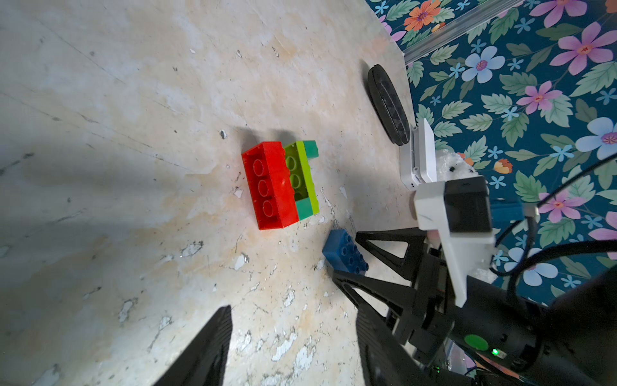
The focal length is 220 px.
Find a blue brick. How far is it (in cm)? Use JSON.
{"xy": [344, 256], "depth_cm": 23.3}
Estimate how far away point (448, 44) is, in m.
0.664
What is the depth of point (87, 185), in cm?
11.4
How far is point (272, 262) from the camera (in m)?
0.190
